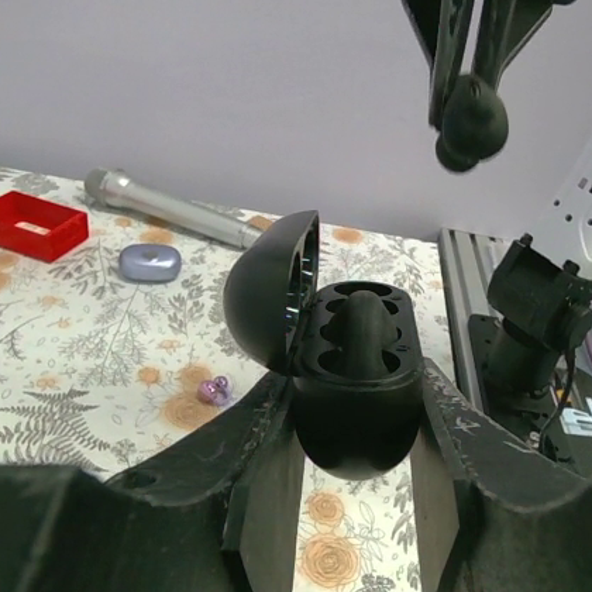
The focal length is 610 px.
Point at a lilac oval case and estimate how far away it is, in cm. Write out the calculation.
Pixel: (148, 264)
Opposite edges: (117, 263), (181, 263)
Size in the image = 181 − 117 = 64 px
Physical size ≈ 6.4 cm
Depth = focal length × physical size / size in the image = 610 × 6.4 / 64 = 61.0 cm
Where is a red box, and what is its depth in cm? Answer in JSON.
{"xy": [28, 224], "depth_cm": 67.9}
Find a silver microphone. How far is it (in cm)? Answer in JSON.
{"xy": [175, 209], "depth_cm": 72.1}
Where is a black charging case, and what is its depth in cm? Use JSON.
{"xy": [357, 374], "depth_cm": 10.6}
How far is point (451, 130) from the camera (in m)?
0.145
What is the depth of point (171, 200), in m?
0.726
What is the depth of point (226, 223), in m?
0.716
